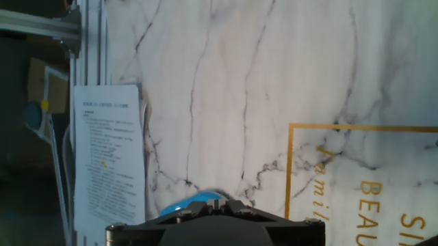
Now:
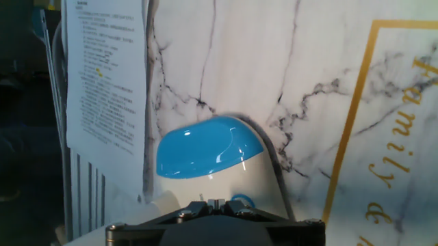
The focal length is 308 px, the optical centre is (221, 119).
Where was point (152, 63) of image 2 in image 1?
[148, 155]
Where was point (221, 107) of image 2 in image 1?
[203, 185]
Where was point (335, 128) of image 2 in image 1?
[280, 194]
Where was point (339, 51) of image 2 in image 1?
[273, 143]
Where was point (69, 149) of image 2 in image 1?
[76, 232]
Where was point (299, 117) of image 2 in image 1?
[257, 188]
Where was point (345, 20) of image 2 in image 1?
[274, 124]
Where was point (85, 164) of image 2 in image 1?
[92, 244]
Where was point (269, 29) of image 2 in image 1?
[229, 129]
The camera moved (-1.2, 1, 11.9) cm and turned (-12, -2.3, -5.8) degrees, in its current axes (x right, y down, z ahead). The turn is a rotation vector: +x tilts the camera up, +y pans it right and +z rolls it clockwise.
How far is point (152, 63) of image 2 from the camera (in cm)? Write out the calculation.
Match in image 1: (148, 155)
Lens distortion: small
With the camera's turn undone = (148, 155) rotated by (12, 2.3, 5.8) degrees = (161, 83)
Shift in y = 83 - 63 = 20 px
Pixels from centre = 83 - 119 = -36 px
Depth = (focal length * move down - pixels from centre * move ahead) / shift = (308 * 1 - (-36) * 11.9) / 20 = (308 - (-428.4)) / 20 = 736.4 / 20 = 36.8 cm
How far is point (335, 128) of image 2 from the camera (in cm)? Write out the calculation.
Match in image 1: (280, 194)
Lens distortion: small
With the camera's turn undone = (280, 194) rotated by (12, 2.3, 5.8) degrees = (286, 135)
Shift in x = 286 - 335 = -49 px
Pixels from centre = 286 - 221 = 65 px
Depth = (focal length * move right - pixels from centre * move ahead) / shift = (308 * (-1.2) - 65 * 11.9) / (-49) = (-369.6 - 773.5) / (-49) = -1143.1 / (-49) = 23.3 cm
